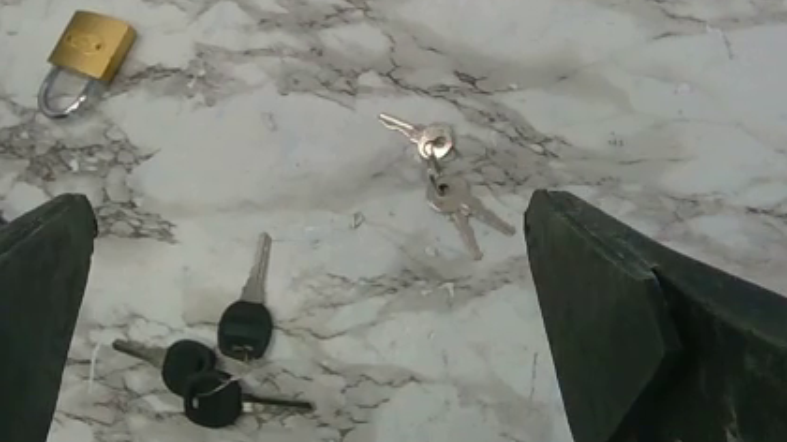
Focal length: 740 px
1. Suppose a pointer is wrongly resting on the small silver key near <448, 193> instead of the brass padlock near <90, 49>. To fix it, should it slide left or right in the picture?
left
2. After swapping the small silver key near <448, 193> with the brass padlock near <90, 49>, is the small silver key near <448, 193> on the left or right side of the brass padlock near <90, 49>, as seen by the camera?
left
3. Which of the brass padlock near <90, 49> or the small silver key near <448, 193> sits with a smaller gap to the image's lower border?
the small silver key
